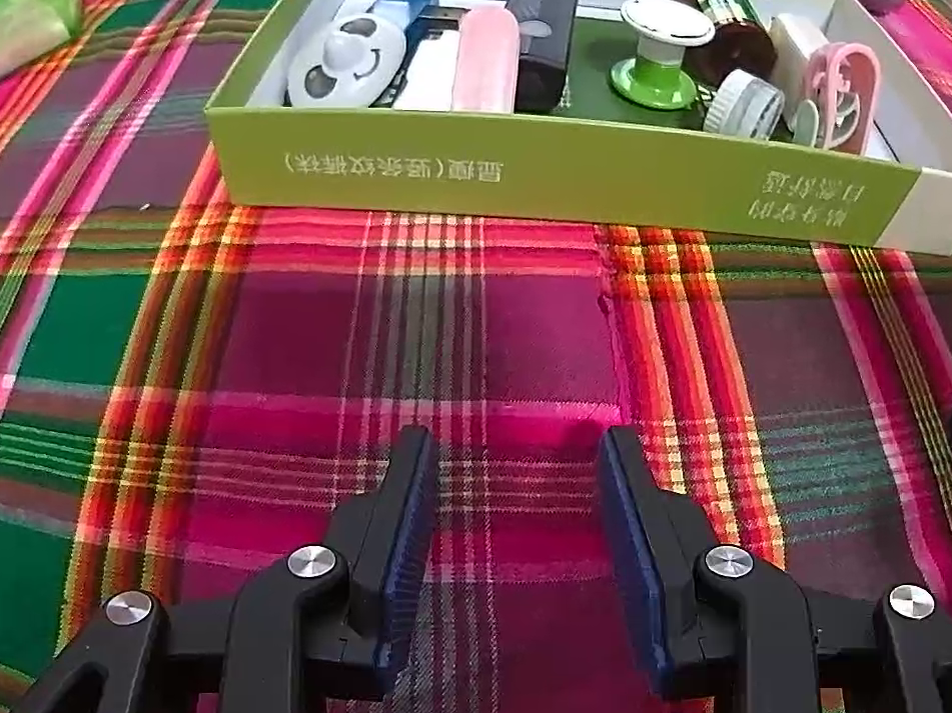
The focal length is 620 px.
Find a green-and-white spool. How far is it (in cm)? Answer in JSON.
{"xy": [661, 52], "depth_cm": 20.0}
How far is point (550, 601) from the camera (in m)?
0.11
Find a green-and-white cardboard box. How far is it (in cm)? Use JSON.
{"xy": [816, 197], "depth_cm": 16.1}
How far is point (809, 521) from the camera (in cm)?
12.1
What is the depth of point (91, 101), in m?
0.21
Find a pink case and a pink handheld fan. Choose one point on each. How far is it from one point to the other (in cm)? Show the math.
Pink case: pixel (488, 59), depth ≈ 16.6 cm
Pink handheld fan: pixel (846, 92), depth ≈ 17.9 cm
Gap across the image ≈ 11.9 cm
Depth gap = 17.9 − 16.6 = 1.3 cm
Distance = √(gap across the image² + depth gap²) = √(11.9² + 1.3²) = 12.0 cm
